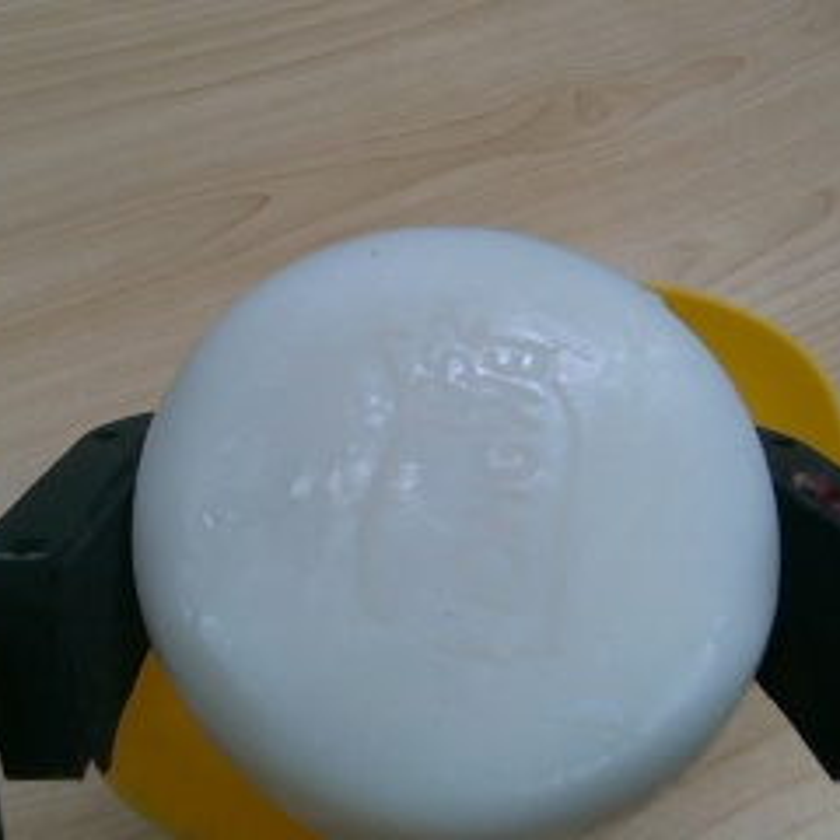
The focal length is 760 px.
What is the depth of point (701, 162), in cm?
22.5
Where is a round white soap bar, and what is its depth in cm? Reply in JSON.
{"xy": [456, 547], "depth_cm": 7.0}
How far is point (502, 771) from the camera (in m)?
0.063
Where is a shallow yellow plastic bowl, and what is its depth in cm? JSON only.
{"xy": [180, 782], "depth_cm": 10.1}
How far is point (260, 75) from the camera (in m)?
0.236
